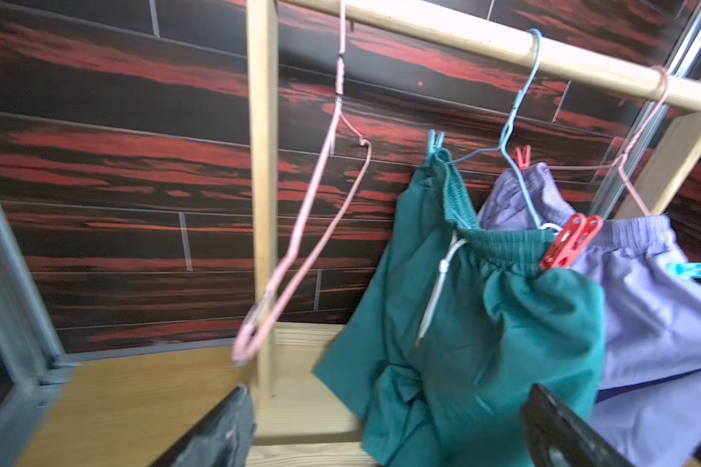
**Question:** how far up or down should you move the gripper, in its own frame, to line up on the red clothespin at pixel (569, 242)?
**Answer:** 2 cm down

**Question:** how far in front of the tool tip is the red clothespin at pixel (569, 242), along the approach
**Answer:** 14 cm

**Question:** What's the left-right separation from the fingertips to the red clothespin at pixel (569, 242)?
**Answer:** 15 cm to the right

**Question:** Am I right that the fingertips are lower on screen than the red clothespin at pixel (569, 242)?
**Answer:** yes

